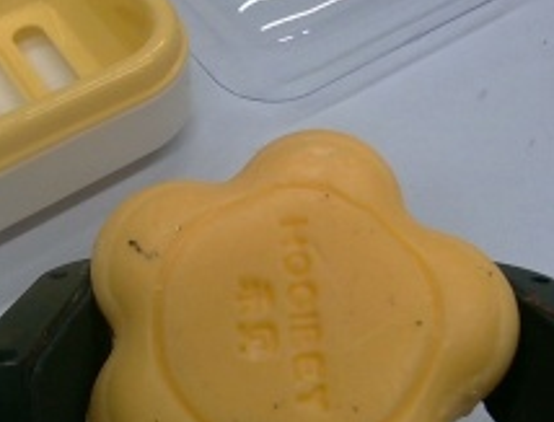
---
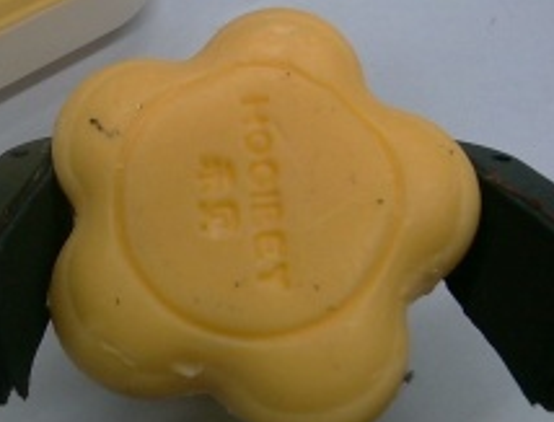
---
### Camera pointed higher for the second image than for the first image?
no

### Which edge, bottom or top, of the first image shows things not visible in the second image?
top

